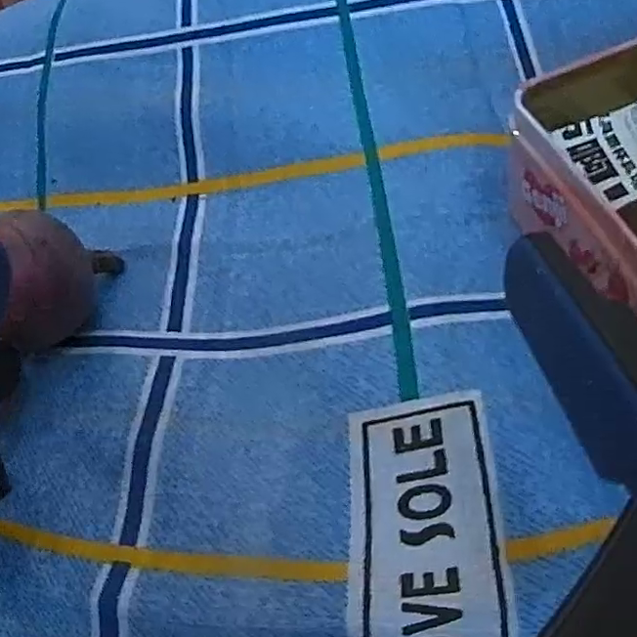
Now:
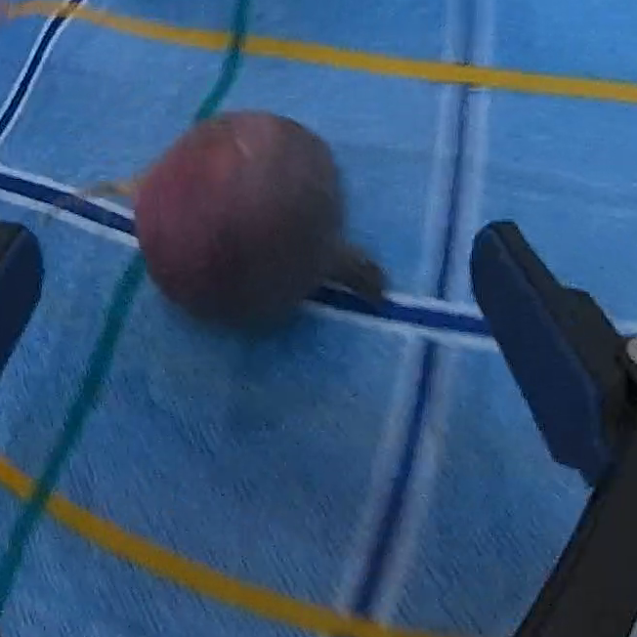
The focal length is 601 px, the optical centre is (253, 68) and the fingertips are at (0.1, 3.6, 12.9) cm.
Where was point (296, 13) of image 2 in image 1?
[76, 174]
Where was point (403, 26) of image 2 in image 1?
[147, 166]
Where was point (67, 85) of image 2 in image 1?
out of view
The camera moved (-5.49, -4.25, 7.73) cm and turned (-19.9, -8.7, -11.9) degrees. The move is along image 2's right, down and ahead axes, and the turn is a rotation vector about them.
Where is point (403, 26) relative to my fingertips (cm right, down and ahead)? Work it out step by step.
Same point in image 1: (147, 166)
Lens distortion: small
Without the rotation = (147, 166) rotated by (19.9, 8.7, 11.9) degrees = (243, -58)
Disparity in x = 243 - 403 = -160 px
Pixels from centre = 243 - 253 = -10 px
Depth = (focal length * move right - pixels from centre * move ahead) / disparity = (601 * (-5.49) - (-10) * 7.73) / (-160) = (-3299.49 - (-77.3)) / (-160) = -3222.19 / (-160) = 20.1 cm
Right of the camera = (x - centre x) * depth / focal length = (403 - 253) * 20.1 / 601 = 5.0 cm
Down from the camera = (y - centre y) * depth / focal length = (26 - 68) * 20.1 / 601 = -1.4 cm
Offset = (right, down, depth) - fingertips = (5.0, -1.4, 20.1) - (0.1, 3.6, 12.9) = (4.9, -5.0, 7.2) cm
Between the fingers? no
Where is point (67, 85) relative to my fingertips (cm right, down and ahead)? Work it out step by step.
Same point in image 1: out of view, so can't triangulate
Depth ≈ 21.2 cm
Right of the camera ≈ -6.8 cm
Down from the camera ≈ 0.6 cm
Offset = (right, down, depth) - fingertips = (-6.8, 0.6, 21.2) - (0.1, 3.6, 12.9) = (-6.9, -3.0, 8.3) cm
Between the fingers? no
